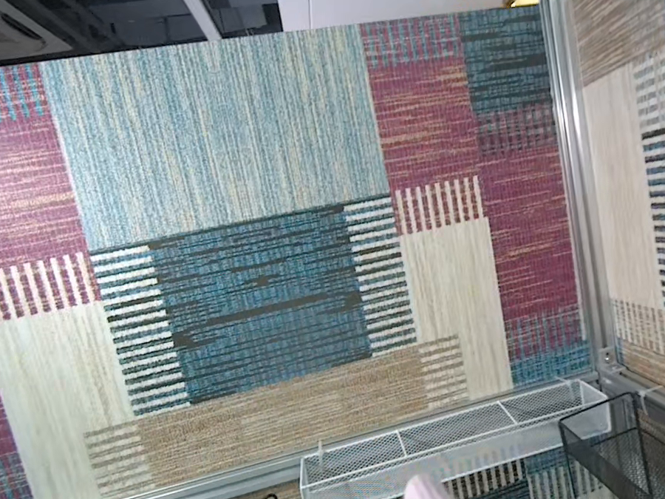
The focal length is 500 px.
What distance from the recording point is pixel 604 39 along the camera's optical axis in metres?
0.61

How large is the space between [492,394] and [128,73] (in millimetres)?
649

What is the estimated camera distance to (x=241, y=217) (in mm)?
719

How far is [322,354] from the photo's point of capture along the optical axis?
28.84 inches

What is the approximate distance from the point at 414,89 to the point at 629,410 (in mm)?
533

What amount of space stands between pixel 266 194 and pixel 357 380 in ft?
0.92

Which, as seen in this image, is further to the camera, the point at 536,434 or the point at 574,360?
the point at 574,360

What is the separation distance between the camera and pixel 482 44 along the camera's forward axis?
71.2cm

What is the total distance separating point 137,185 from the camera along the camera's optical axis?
2.337 ft

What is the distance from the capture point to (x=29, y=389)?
724 millimetres

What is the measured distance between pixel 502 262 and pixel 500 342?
0.392 feet

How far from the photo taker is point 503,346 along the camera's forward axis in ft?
2.43

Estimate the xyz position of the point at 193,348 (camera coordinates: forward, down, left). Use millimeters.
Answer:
(727, 129, 179)

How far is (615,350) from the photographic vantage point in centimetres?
71.1

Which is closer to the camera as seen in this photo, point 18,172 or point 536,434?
point 536,434

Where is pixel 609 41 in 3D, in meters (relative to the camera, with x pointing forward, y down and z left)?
(0.597, -0.251, -0.357)
